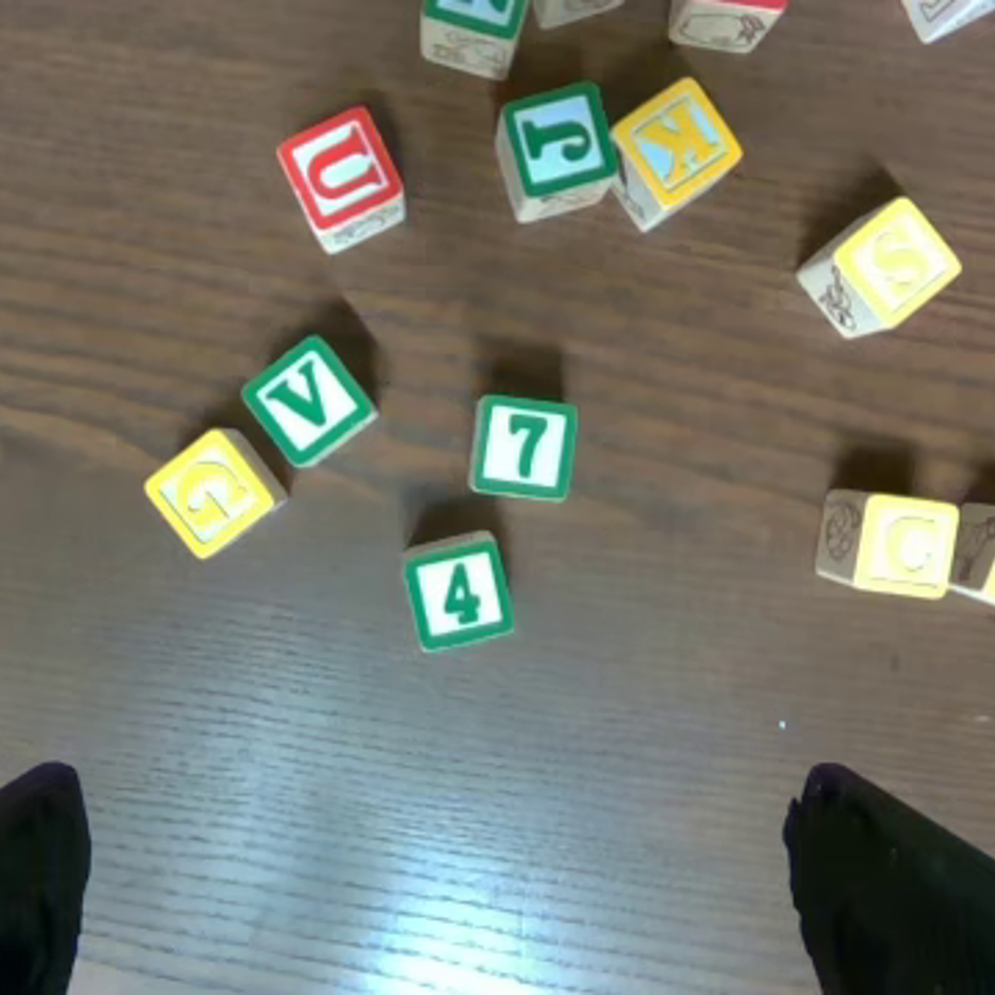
Q1. What is the depth gap between the gripper fingertips and the yellow cube at (214, 493), along the approach direction only? In inches, please.
A1. 7 inches.

Q2. distance from camera to the green cube at (526, 429)? In inches, please.
A2. 11 inches.

Q3. What's the lateral misalignment of the yellow cube at (214, 493) relative to the jaws? In inches, please.
A3. Left: 3 inches.

